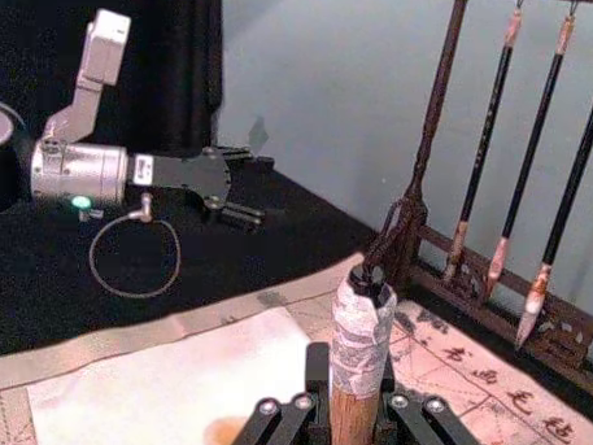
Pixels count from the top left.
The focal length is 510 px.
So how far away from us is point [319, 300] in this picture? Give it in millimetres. approximately 570 mm
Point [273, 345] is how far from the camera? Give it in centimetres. approximately 48.2 cm
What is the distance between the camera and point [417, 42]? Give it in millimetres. approximately 636 mm
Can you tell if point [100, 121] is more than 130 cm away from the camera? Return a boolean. false
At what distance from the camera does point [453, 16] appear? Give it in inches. approximately 17.3 in
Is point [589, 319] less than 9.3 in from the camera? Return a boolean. false
